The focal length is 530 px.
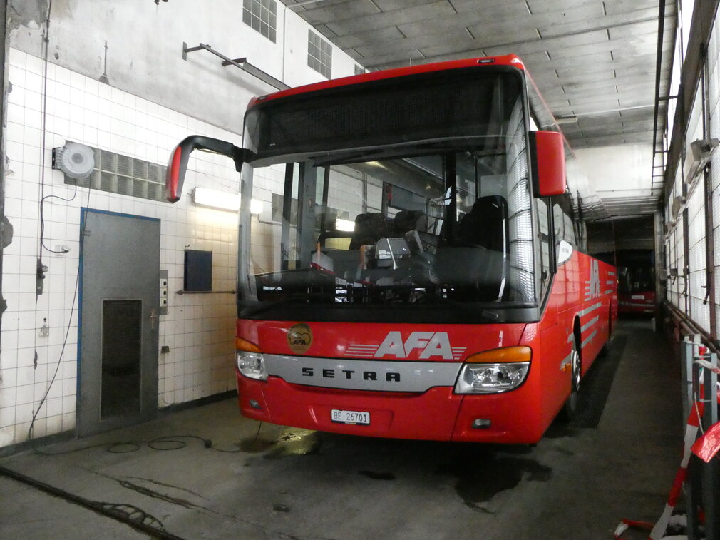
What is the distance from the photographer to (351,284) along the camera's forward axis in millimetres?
3379

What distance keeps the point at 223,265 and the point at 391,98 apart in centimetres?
340

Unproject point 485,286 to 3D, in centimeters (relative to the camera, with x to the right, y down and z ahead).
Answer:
(73, 10, 310)

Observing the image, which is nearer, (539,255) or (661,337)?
(539,255)

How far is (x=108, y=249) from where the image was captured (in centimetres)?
482

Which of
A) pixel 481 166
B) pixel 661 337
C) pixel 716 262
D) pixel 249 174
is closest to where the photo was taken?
pixel 481 166

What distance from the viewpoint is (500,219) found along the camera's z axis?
315 cm

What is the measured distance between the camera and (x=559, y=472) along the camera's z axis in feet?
12.4

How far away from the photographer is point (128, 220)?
16.4 feet

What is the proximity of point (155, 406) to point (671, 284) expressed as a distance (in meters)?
11.9

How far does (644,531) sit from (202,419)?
3930 millimetres

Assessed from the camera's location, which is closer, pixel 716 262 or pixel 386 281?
pixel 386 281

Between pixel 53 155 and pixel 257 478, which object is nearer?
pixel 257 478

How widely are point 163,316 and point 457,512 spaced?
351 centimetres

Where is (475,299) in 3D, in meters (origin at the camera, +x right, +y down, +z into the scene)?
(0.67, 0.17, 3.09)

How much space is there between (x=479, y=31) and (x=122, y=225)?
19.5 ft

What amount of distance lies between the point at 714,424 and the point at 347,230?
2.24 meters

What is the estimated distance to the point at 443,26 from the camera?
7.79 m

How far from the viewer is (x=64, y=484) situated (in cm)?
362

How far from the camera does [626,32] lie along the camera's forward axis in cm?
786

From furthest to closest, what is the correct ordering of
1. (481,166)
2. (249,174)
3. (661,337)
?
(661,337) > (249,174) > (481,166)

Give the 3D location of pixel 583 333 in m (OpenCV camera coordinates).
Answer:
(2.37, 0.67, 5.63)

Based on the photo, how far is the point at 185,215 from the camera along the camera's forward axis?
563cm
